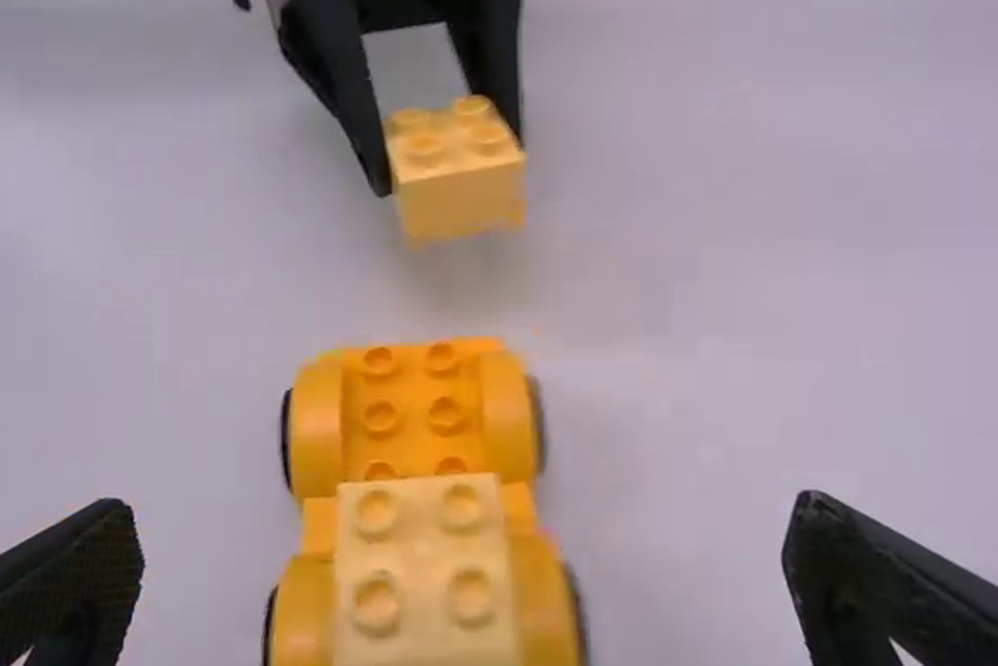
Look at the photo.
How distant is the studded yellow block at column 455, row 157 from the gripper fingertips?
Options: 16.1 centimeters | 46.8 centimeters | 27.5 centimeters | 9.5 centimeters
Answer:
9.5 centimeters
